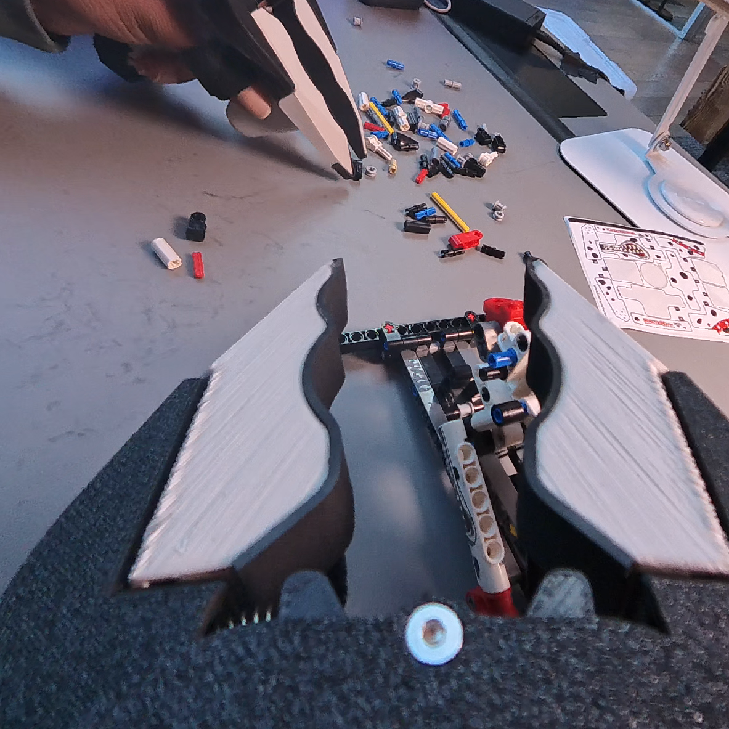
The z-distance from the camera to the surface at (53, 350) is 22.7 centimeters.
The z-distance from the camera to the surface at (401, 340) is 24.3 centimeters.
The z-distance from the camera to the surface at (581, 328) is 9.9 centimeters.
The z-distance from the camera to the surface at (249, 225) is 28.8 centimeters.
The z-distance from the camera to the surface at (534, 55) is 52.3 centimeters.
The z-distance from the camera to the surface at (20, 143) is 28.6 centimeters.
